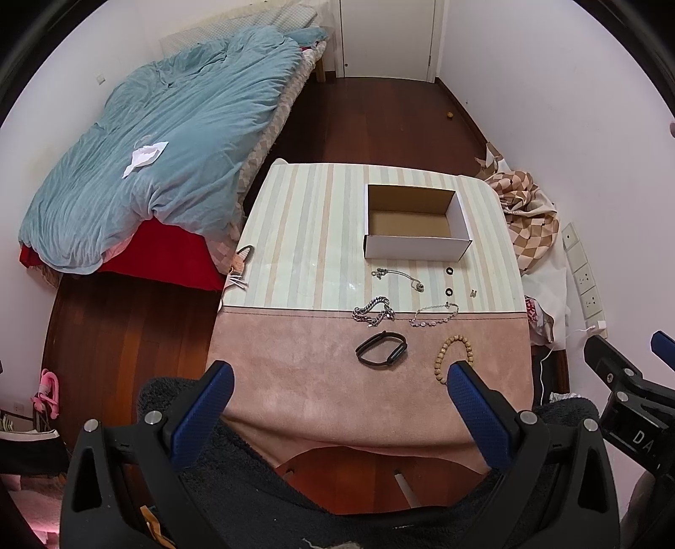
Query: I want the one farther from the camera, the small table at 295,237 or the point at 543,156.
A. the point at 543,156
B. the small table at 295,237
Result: A
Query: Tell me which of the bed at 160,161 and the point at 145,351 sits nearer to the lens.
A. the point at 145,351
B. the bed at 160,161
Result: B
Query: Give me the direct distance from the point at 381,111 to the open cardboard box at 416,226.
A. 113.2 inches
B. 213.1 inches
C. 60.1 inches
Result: C
